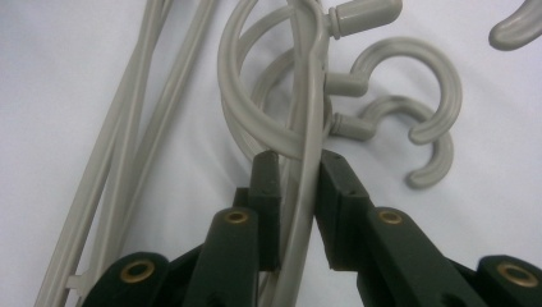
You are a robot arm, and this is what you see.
foreground pick, the round hooks @ x=405, y=104 vs point x=368, y=206 ... point x=368, y=206
point x=309, y=136 vs point x=495, y=224 nearer ... point x=309, y=136
measured depth of point x=156, y=82 ... 187 mm
point-to-point distance point x=309, y=136–the round hooks @ x=405, y=104 ... 134 mm
estimated depth of point x=540, y=216 ... 172 mm
